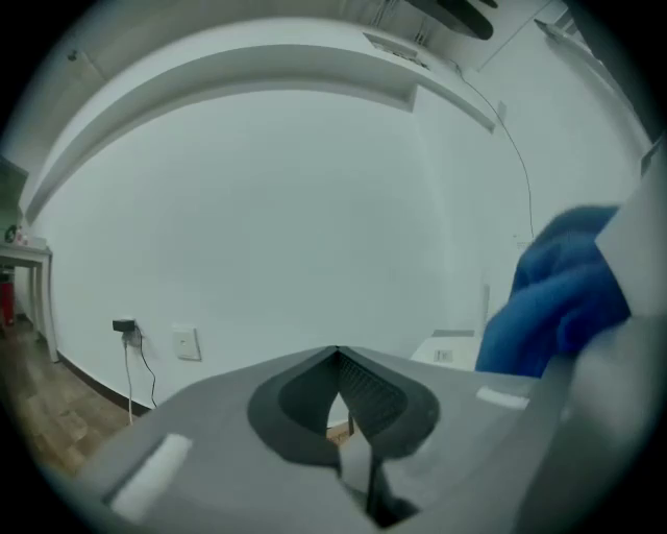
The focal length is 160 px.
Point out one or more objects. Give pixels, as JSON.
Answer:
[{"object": "cloth", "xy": [564, 298]}, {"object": "plug", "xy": [126, 328]}, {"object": "wall socket", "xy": [186, 343]}]

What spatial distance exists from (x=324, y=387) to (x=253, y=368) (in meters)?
0.05

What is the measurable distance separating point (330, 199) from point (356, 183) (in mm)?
105

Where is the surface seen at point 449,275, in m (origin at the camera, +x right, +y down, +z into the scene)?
(0.404, 0.032, 0.482)

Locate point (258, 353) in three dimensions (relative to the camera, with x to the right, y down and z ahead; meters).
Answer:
(-0.195, 0.223, 0.353)

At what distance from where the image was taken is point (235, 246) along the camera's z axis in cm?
36.7

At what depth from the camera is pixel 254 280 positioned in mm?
370

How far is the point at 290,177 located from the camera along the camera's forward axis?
16.19 inches

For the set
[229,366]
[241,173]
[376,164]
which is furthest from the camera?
[376,164]

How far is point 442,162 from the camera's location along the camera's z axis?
0.47m

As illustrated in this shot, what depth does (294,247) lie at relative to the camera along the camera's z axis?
0.40 metres

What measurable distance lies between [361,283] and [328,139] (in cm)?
48.4

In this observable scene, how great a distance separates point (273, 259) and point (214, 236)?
0.592ft

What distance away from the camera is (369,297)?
0.42m

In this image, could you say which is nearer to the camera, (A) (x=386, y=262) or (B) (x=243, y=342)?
(B) (x=243, y=342)

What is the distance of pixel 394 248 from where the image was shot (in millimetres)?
451

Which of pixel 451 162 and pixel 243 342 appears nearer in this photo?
pixel 243 342

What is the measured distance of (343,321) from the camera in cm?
40.6
